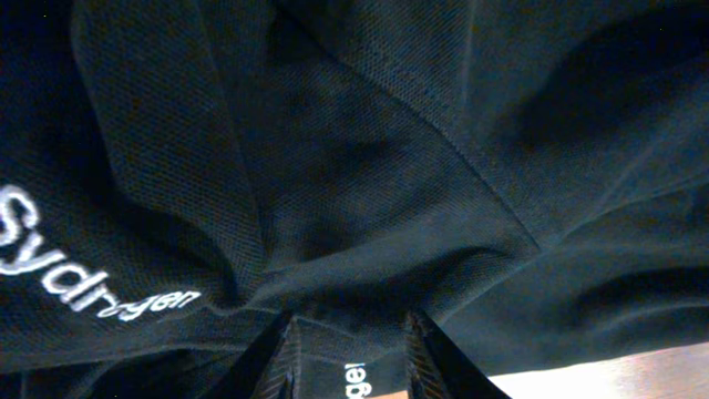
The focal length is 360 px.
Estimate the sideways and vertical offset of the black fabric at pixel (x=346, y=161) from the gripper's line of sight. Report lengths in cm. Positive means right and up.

(+0, +4)

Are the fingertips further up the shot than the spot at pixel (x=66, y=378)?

yes

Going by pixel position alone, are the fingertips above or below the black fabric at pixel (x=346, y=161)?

below

